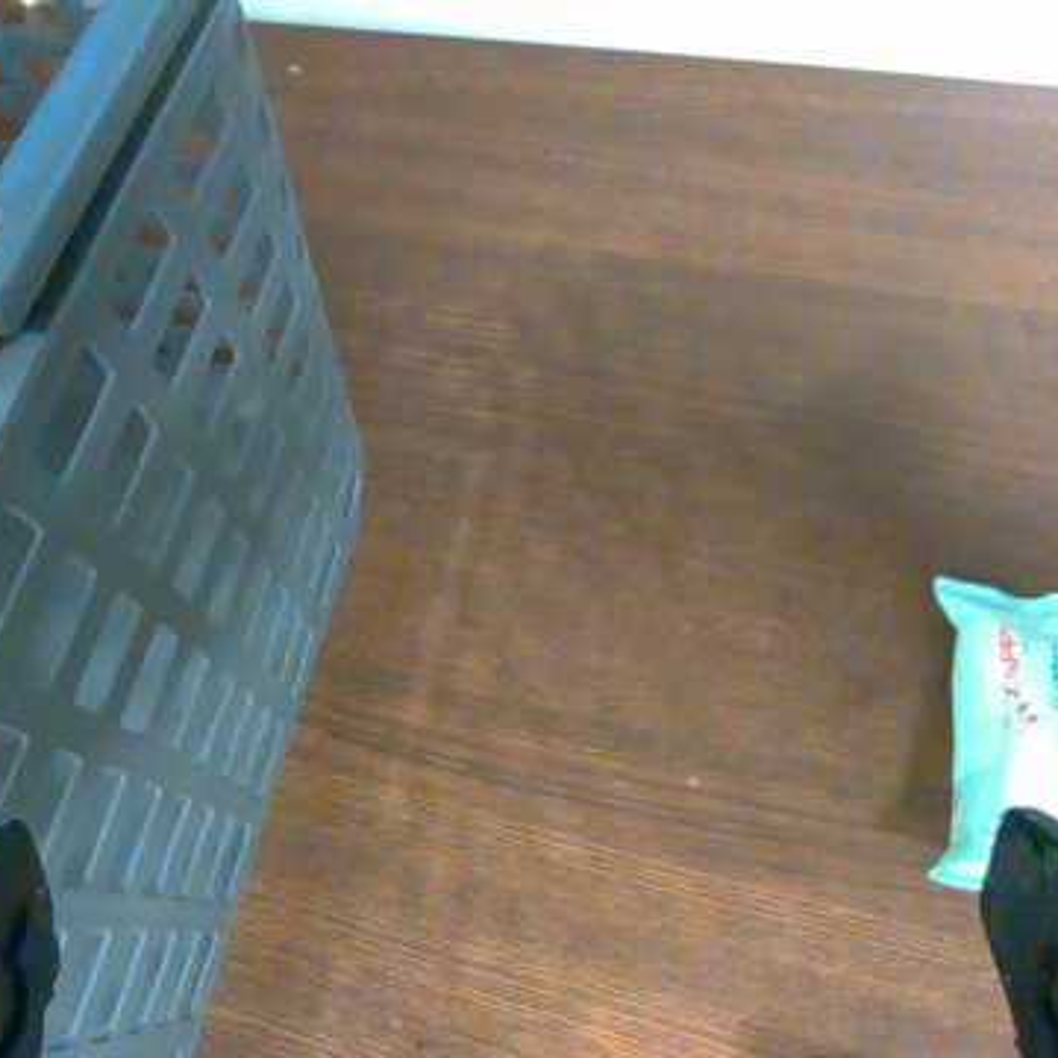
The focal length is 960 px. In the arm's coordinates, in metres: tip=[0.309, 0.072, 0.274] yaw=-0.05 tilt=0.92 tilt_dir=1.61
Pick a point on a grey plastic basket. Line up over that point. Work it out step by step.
Grey plastic basket: pixel (39, 662)
Spot straight below the gripper: (612, 964)
Gap right in the picture ≈ -0.107 m
Gap up in the picture ≈ 0.049 m
Picture right, in the arm's axes = (cos(yaw), sin(yaw)) = (cos(-0.05), sin(-0.05)) = (0.999, -0.050)
Picture up, in the arm's axes = (-sin(yaw), cos(yaw)) = (0.050, 0.999)
Move = gap right × picture right + gap up × picture up = -0.107 × (0.999, -0.050) + 0.049 × (0.050, 0.999) = (-0.104, 0.054) m
Target = tip + move = (0.309, 0.072) + (-0.104, 0.054) = (0.205, 0.126) m
Distance to move = √((-0.104)² + 0.054²) = 0.117 m
Lined up to begin with (within 0.02 m)? 0.117 ≥ 0.02, so no
